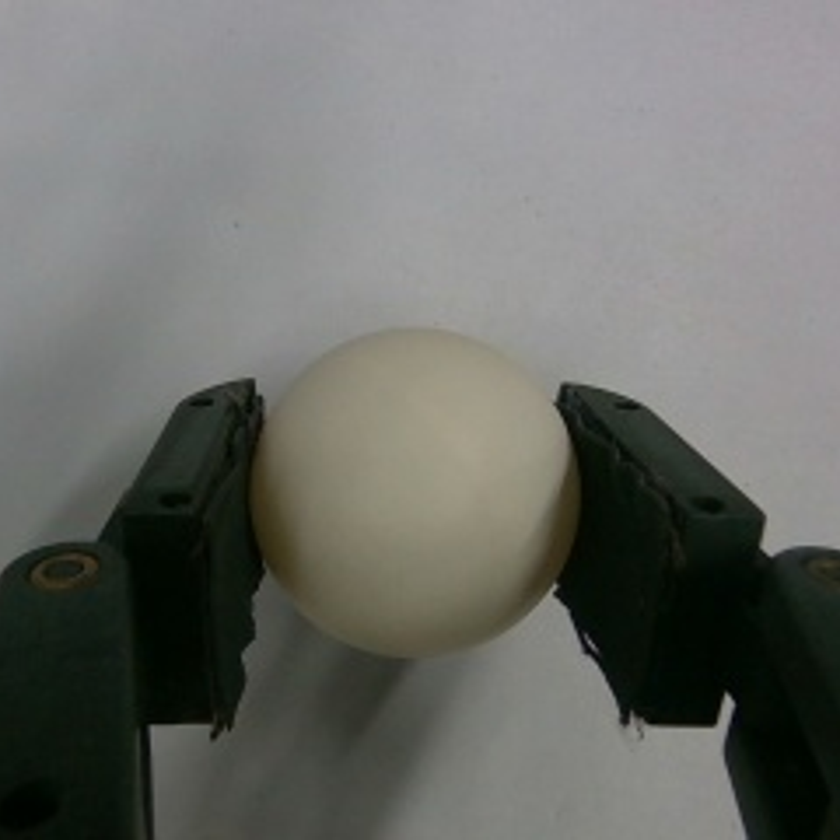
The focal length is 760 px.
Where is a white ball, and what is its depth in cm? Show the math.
Position in the image: (414, 470)
Edges: (253, 493), (575, 493)
Span in pixels = 575 - 253 = 322 px
True span ≈ 3.3 cm
Depth = focal length · true span / span in pixels = 760 · 3.3 / 322 = 7.8 cm
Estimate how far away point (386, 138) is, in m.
0.14
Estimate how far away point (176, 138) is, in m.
0.13
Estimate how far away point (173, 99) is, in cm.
13.4
